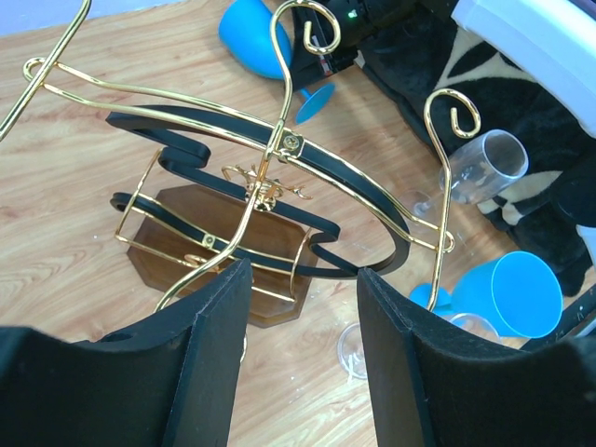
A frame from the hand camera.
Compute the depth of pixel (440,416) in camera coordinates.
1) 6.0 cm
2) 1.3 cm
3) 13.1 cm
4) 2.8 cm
1)
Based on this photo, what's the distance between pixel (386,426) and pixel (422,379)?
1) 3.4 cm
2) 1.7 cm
1)
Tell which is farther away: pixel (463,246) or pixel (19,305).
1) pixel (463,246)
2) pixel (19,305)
1)
